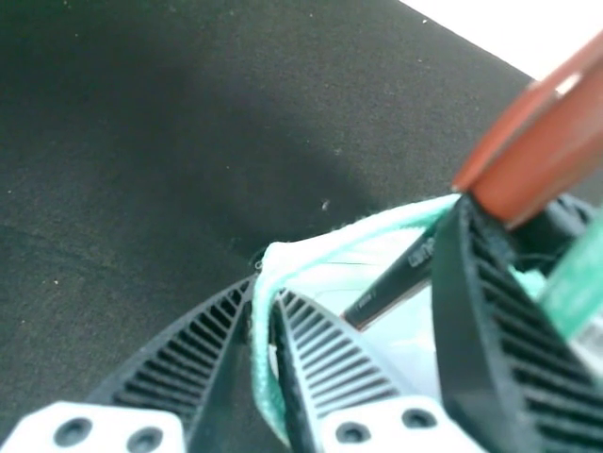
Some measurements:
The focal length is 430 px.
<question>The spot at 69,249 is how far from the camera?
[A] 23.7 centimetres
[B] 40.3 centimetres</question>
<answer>[A] 23.7 centimetres</answer>
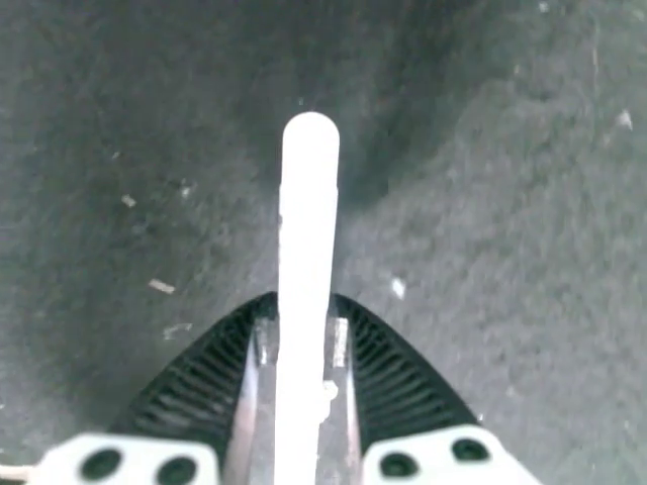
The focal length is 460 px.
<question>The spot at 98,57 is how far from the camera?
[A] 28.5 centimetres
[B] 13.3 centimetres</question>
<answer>[B] 13.3 centimetres</answer>
